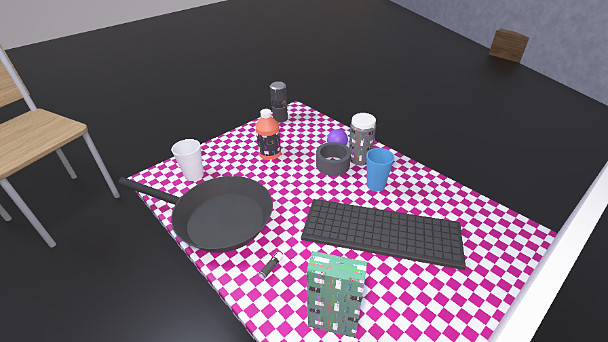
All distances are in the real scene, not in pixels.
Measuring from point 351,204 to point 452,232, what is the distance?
24.4 centimetres

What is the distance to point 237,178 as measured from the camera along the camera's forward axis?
90.8 cm

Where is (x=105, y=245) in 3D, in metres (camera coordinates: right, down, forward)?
(-0.966, 0.362, 1.662)

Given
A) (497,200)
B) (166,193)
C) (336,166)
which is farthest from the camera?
(497,200)

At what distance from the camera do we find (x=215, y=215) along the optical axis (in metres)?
0.86

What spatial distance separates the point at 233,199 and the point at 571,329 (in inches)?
54.01

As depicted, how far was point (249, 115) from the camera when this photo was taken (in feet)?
8.47

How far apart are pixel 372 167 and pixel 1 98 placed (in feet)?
5.99

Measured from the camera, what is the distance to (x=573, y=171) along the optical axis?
2003 mm

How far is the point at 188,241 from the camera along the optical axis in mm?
759

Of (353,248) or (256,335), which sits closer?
(256,335)

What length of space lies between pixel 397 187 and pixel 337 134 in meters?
0.24

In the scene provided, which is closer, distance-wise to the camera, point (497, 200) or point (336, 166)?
point (336, 166)

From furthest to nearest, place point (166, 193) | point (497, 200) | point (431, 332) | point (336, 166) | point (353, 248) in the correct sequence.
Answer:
point (497, 200) > point (336, 166) > point (166, 193) > point (353, 248) > point (431, 332)

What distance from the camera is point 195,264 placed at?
0.76m

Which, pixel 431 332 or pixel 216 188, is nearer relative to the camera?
pixel 431 332

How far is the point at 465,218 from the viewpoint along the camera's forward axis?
83.5 centimetres

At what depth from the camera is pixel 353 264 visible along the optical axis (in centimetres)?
53.1

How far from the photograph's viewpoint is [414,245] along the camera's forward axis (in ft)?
2.48

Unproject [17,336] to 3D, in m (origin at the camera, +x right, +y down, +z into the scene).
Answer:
(-1.113, 0.643, 1.328)

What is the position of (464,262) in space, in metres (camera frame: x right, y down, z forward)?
(0.339, 0.194, 0.722)

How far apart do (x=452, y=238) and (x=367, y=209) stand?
203 millimetres

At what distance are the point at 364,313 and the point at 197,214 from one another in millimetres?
468
